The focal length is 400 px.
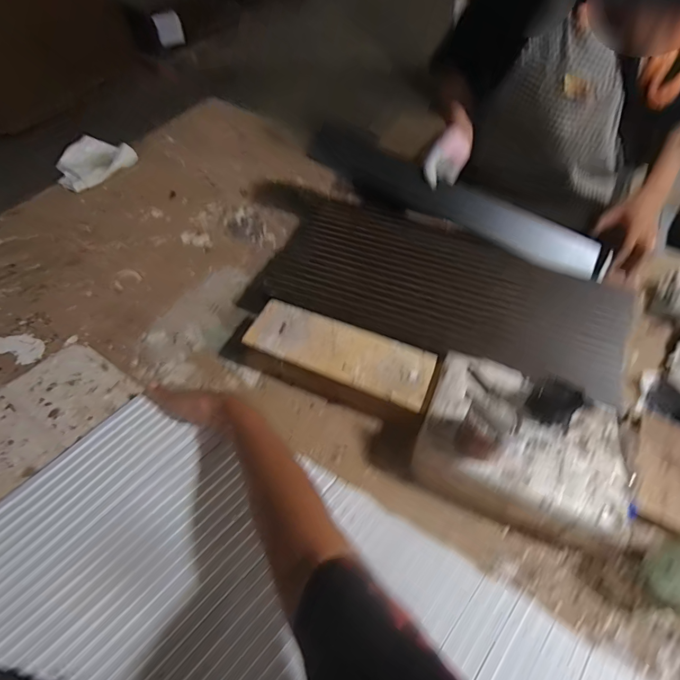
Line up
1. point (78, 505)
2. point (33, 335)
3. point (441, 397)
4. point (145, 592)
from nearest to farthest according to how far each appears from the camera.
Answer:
point (145, 592), point (78, 505), point (441, 397), point (33, 335)

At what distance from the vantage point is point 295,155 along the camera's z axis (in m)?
1.098

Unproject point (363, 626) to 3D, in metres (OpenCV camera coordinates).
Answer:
(0.015, 0.182, 0.245)

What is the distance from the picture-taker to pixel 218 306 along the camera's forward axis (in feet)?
2.559

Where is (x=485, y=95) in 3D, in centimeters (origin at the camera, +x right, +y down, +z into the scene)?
(26.8, -44.9, 74.4)

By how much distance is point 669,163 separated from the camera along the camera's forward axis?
2.345 ft

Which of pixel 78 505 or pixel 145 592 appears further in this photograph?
pixel 78 505

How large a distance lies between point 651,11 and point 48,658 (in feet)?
3.674

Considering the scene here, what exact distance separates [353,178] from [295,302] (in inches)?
17.70

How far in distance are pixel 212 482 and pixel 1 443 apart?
0.267m

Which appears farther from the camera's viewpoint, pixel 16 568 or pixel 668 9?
pixel 668 9

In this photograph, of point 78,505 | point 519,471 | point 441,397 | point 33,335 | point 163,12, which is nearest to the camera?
point 78,505

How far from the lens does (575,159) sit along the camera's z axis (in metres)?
0.735

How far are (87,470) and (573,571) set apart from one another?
0.644 meters

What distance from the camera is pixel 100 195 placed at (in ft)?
2.815

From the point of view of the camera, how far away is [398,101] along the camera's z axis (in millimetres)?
1899

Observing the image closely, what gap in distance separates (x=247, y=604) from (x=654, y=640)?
51.5 centimetres

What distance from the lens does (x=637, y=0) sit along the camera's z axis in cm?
63.3

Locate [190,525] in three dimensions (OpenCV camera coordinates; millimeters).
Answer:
(-167, 207, 435)

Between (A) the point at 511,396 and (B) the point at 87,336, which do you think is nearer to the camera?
(A) the point at 511,396

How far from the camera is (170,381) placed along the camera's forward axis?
0.681 m

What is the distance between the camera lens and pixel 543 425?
563mm

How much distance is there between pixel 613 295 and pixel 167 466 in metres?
0.767
